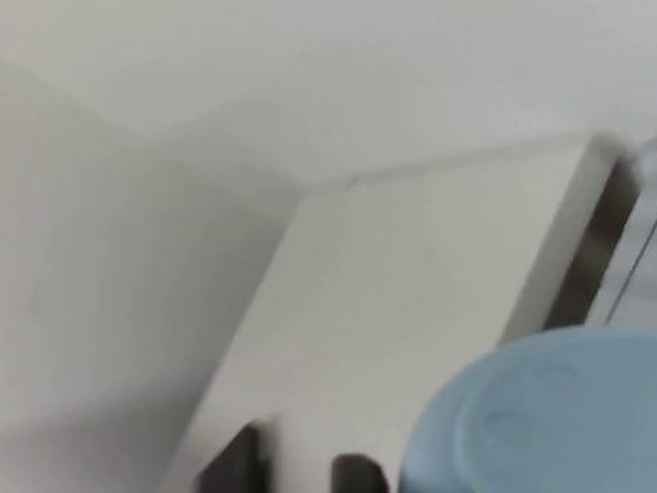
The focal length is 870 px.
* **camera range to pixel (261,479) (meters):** 0.911
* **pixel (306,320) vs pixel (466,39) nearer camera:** pixel (466,39)
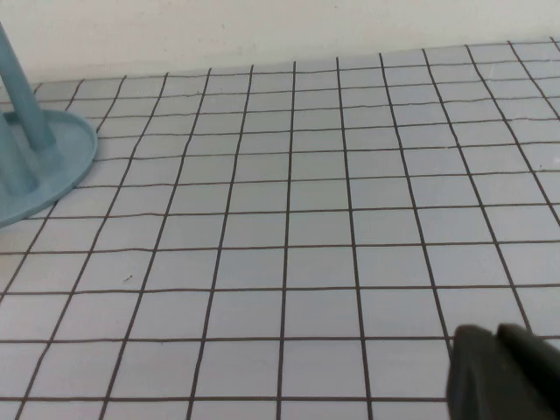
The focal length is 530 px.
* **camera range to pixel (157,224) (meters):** 0.348
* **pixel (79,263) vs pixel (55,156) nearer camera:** pixel (79,263)
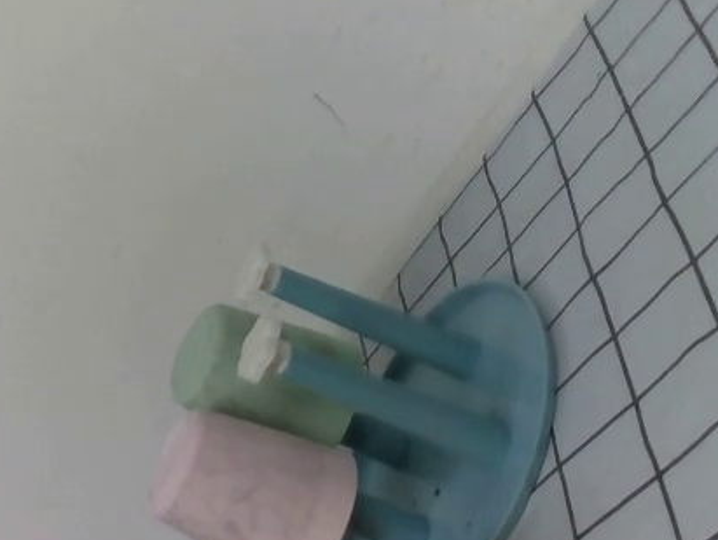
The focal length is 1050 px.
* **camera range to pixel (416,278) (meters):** 0.565
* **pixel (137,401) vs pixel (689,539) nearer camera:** pixel (689,539)
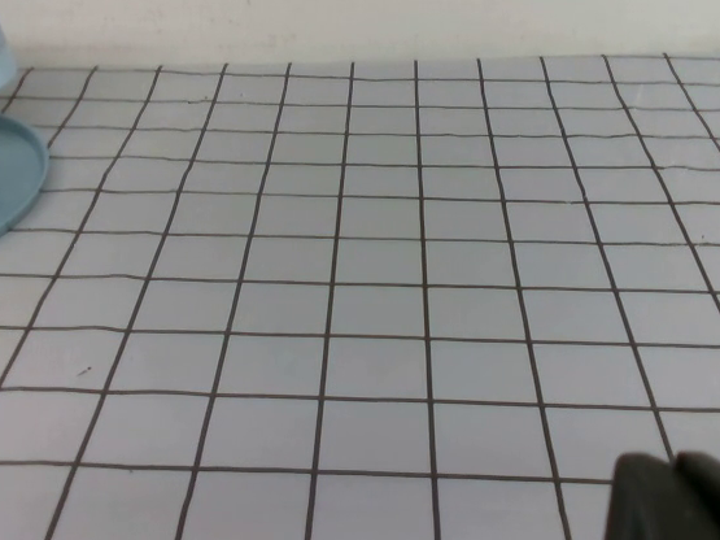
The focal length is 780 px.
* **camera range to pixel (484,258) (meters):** 0.366
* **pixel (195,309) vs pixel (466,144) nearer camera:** pixel (195,309)
